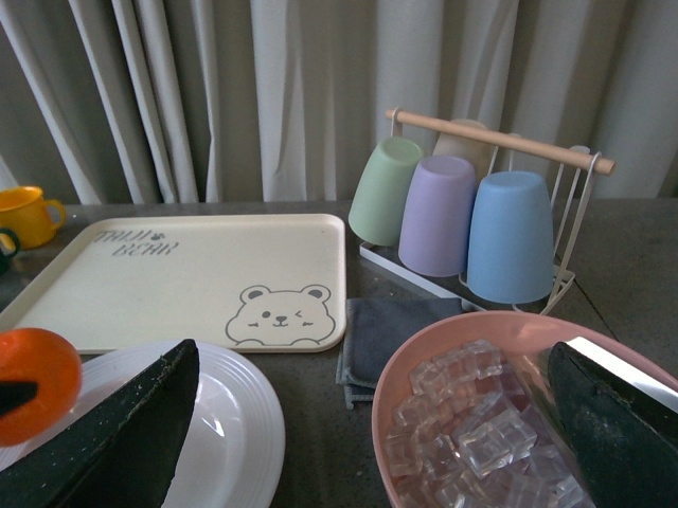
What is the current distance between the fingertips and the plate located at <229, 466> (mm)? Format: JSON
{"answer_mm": 260}
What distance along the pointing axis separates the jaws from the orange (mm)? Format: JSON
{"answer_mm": 130}
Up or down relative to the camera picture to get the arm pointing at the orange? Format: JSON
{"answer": "down"}
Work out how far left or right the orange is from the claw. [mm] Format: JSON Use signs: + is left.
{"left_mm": 208}
